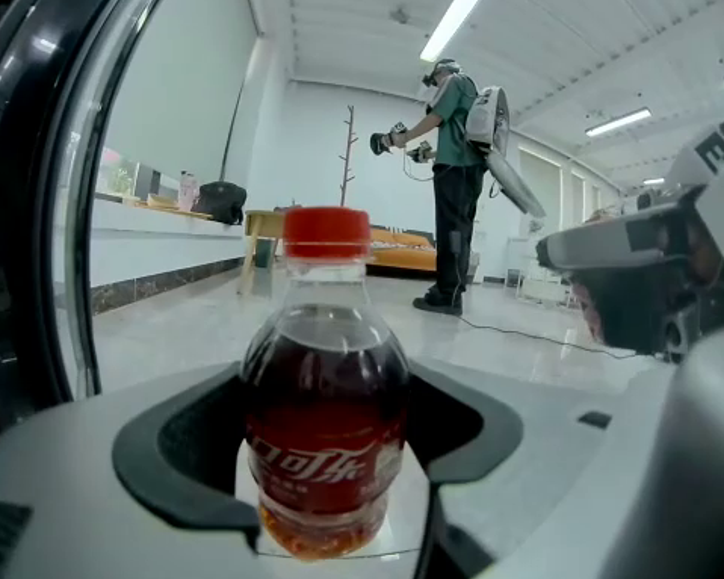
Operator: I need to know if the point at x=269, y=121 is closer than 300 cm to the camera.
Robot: yes
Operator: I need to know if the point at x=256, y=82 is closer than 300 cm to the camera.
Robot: yes
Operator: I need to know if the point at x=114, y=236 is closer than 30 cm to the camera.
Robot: no
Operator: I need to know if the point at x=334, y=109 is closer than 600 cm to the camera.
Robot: yes
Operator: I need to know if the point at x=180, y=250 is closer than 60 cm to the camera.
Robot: no
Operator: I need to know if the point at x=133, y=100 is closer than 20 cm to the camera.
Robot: no
